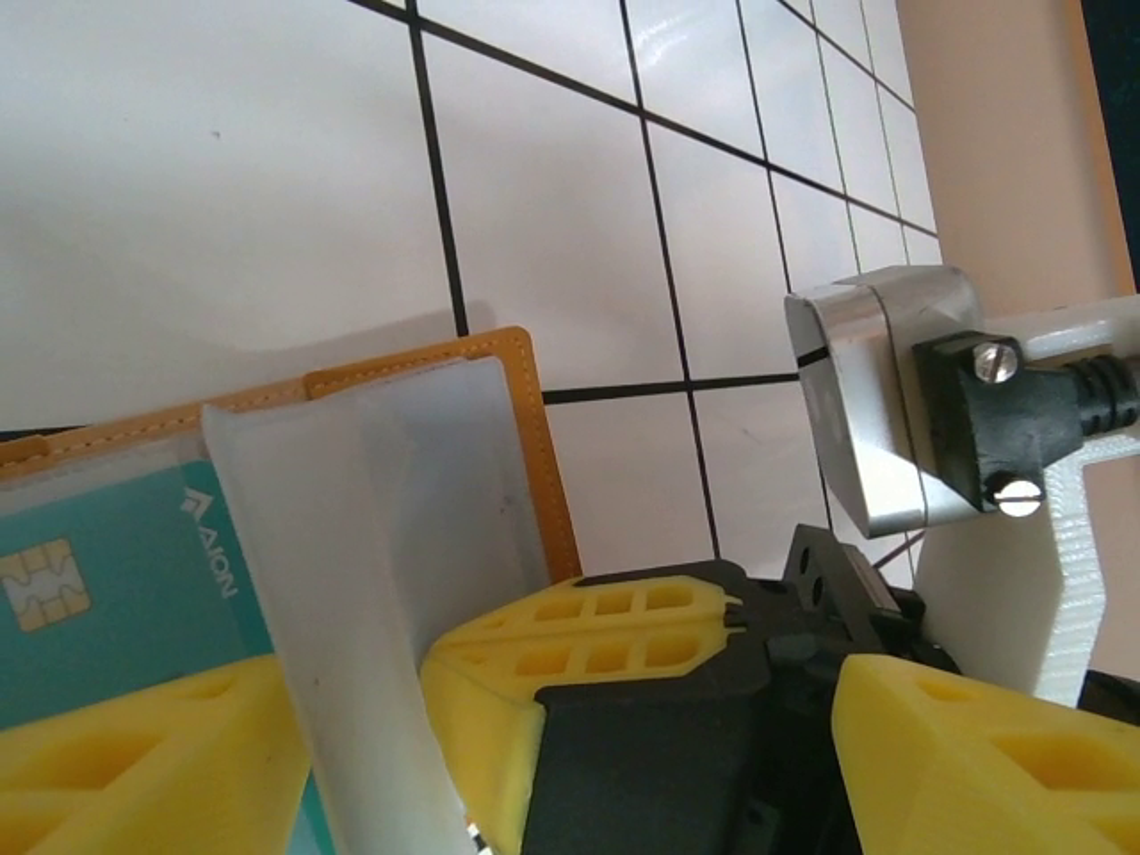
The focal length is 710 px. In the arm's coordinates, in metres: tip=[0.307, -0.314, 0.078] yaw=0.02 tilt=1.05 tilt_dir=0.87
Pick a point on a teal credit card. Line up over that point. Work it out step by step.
Teal credit card: pixel (129, 595)
Spot straight below the gripper: (350, 665)
Gap right in the image ≈ -0.038 m
Gap up in the image ≈ 0.012 m
Image right, in the arm's axes = (cos(yaw), sin(yaw)) = (cos(0.02), sin(0.02)) = (1.000, 0.020)
Image up, in the arm's axes = (-sin(yaw), cos(yaw)) = (-0.020, 1.000)
Move = gap right * image right + gap up * image up = -0.038 * (1.000, 0.020) + 0.012 * (-0.020, 1.000) = (-0.038, 0.011) m
New position = tip + move = (0.307, -0.314) + (-0.038, 0.011) = (0.269, -0.303) m
Distance to move = sqrt((-0.038)^2 + 0.011^2) = 0.040 m
Lined up already (within 0.02 m)? 0.040 >= 0.02, so no
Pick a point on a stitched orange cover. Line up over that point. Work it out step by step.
Stitched orange cover: pixel (29, 455)
Spot straight below the gripper: (350, 665)
Gap right in the image ≈ -0.051 m
Gap up in the image ≈ 0.033 m
Image right, in the arm's axes = (cos(yaw), sin(yaw)) = (cos(0.02), sin(0.02)) = (1.000, 0.020)
Image up, in the arm's axes = (-sin(yaw), cos(yaw)) = (-0.020, 1.000)
Move = gap right * image right + gap up * image up = -0.051 * (1.000, 0.020) + 0.033 * (-0.020, 1.000) = (-0.052, 0.032) m
New position = tip + move = (0.307, -0.314) + (-0.052, 0.032) = (0.255, -0.282) m
Distance to move = sqrt((-0.052)^2 + 0.032^2) = 0.061 m
Lined up already (within 0.02 m)? 0.061 >= 0.02, so no
